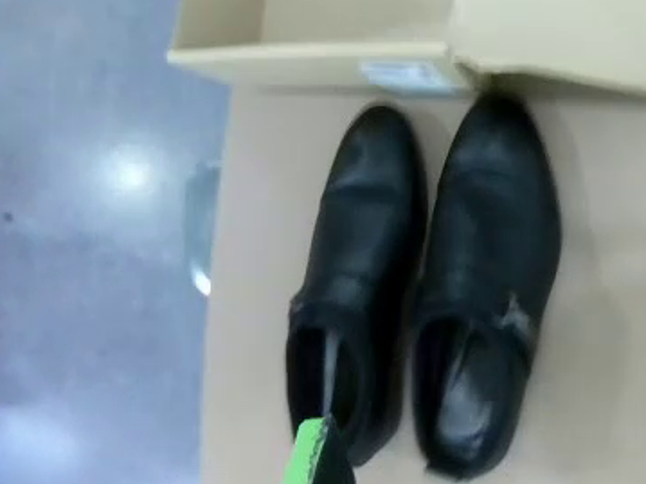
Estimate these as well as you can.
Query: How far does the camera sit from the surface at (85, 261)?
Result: approximately 1.93 metres
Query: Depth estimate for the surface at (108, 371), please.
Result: approximately 1.90 metres
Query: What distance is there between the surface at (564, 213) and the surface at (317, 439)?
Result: approximately 0.38 metres
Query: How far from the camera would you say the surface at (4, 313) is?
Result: approximately 2.14 metres
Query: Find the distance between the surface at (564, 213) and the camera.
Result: approximately 0.45 metres
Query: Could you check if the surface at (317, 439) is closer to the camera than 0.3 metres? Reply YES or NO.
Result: YES
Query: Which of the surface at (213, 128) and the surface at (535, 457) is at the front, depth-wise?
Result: the surface at (535, 457)
